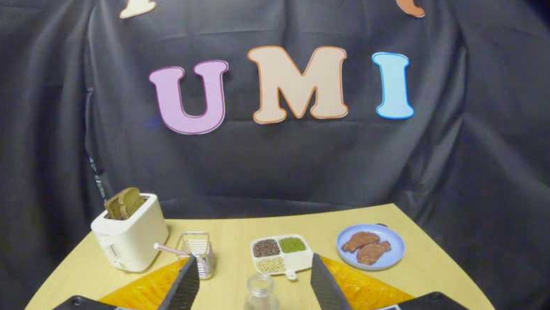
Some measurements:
Prompt: From where this photo was taken, how far away is the white toaster? Reply in plain English.
Response: 16.2 in, roughly.

Prompt: Please estimate how far the point at (300, 14) lies from the point at (132, 180). Reply in plain English.
Response: I get 39.7 in.

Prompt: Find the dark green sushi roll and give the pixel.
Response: This photo doesn't show any dark green sushi roll.

